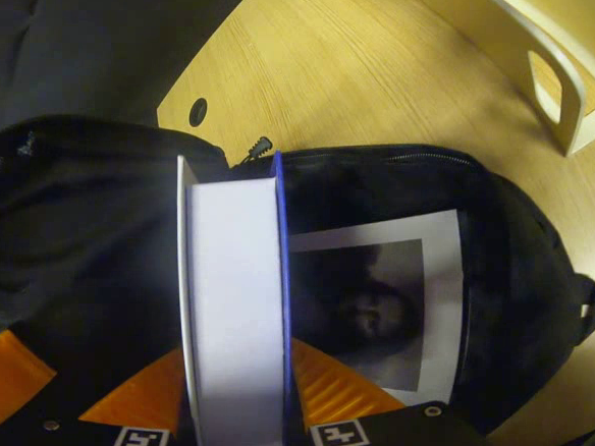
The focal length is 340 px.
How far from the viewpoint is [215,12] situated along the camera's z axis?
438 millimetres

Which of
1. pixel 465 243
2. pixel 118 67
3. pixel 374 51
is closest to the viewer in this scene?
pixel 465 243

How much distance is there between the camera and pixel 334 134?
1.082 feet

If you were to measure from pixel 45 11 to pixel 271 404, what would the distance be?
0.563 metres

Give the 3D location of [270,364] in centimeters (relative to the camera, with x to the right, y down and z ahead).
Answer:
(-0.7, 5.6, 10.4)

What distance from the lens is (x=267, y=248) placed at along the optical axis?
0.381 ft

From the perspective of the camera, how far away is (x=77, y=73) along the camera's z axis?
423 mm

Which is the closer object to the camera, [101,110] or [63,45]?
[63,45]

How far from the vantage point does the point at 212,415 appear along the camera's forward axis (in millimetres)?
94

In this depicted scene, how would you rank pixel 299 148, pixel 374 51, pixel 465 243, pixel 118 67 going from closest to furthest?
pixel 465 243 < pixel 374 51 < pixel 299 148 < pixel 118 67

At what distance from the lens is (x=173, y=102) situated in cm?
58.2

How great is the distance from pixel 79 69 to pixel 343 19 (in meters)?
0.452

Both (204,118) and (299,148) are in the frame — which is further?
(204,118)

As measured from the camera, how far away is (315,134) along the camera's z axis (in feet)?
1.140

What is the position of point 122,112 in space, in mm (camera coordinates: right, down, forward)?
(-369, -274, 593)

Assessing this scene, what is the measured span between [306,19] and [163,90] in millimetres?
383

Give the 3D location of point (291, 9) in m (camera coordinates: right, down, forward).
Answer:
(0.011, -0.332, 0.363)

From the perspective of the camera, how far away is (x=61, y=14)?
11.25 inches

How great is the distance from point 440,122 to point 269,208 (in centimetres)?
21.1

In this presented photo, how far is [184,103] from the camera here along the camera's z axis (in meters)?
0.552

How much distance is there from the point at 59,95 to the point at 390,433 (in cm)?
68.9

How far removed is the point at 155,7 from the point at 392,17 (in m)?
0.364

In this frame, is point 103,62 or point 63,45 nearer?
point 63,45
